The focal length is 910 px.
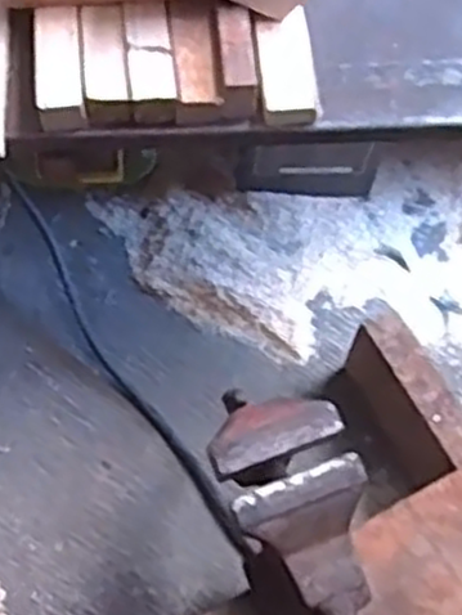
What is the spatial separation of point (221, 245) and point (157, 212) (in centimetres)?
5.5

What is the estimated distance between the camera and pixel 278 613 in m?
0.472

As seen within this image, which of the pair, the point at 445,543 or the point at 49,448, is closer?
the point at 445,543

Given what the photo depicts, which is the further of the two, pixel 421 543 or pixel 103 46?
pixel 421 543

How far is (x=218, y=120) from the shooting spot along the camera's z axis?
1.413 ft

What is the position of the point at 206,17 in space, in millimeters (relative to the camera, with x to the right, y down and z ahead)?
(-12, -142, 435)

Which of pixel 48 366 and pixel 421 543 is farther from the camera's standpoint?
pixel 48 366

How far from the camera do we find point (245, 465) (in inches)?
16.70

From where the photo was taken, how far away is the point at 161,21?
43.2 cm

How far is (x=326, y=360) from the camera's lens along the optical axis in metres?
0.646

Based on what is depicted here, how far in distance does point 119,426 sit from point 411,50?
31.5 centimetres

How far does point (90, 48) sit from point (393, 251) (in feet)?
1.068

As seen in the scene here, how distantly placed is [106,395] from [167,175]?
0.175 metres

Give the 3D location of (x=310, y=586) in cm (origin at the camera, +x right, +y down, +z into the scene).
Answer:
(3.4, 12.0, 42.3)

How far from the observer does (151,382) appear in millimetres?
634

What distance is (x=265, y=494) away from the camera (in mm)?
419

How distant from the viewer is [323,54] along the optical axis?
1.475 ft

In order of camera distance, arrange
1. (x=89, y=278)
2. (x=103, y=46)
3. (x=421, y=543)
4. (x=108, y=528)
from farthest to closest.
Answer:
(x=89, y=278) → (x=108, y=528) → (x=421, y=543) → (x=103, y=46)

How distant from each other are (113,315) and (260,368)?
0.109m

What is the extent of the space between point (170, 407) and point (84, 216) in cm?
15.9

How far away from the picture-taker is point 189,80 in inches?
16.52

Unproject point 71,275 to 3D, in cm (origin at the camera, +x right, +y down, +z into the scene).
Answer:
(-11.6, -2.3, 66.0)

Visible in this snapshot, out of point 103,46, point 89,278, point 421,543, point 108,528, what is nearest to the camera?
point 103,46
